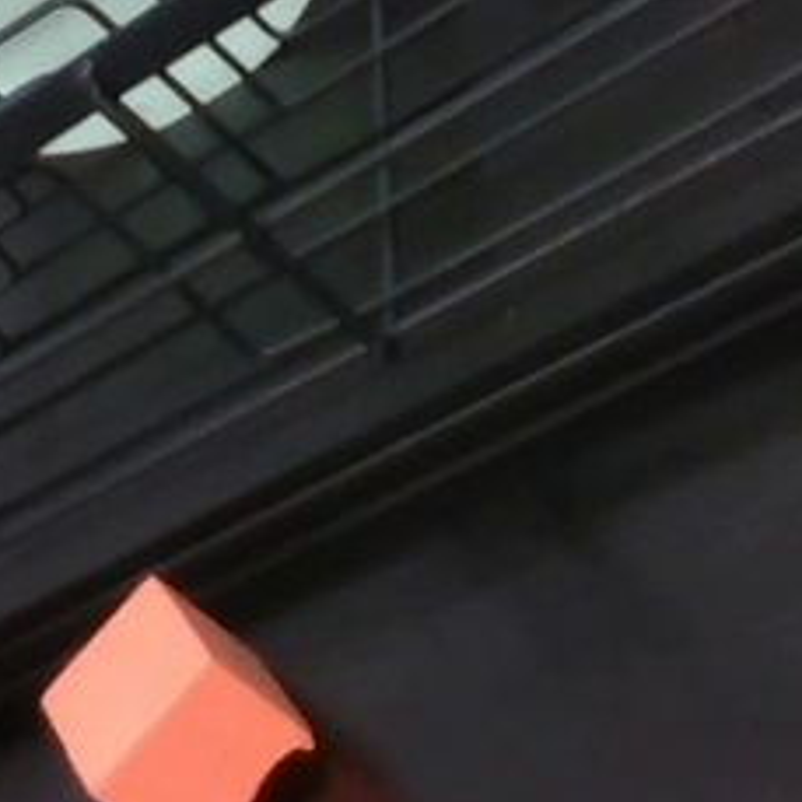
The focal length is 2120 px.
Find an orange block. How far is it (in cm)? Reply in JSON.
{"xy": [173, 719], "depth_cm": 43.7}
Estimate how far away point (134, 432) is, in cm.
53.0
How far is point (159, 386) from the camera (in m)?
0.541
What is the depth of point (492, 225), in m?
0.508
